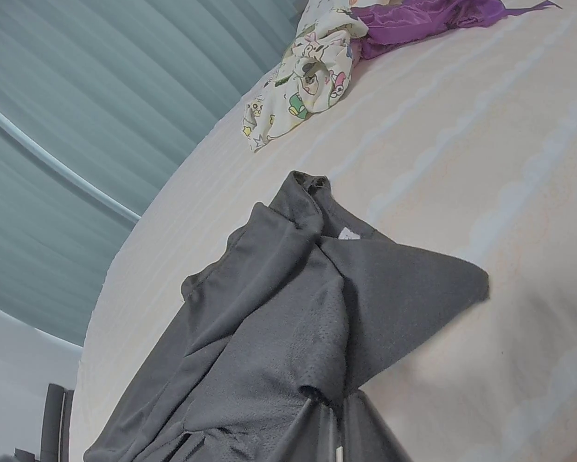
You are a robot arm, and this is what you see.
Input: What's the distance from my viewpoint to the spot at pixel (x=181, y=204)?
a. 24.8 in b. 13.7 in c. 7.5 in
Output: a
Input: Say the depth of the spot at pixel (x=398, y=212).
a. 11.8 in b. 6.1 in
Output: b
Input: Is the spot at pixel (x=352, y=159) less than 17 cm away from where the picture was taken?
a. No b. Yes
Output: a
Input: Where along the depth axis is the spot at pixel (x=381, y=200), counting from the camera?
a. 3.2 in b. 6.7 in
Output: b
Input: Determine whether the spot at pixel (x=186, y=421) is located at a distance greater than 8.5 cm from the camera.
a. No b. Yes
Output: b
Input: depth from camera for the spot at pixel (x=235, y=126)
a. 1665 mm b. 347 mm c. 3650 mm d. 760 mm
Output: d
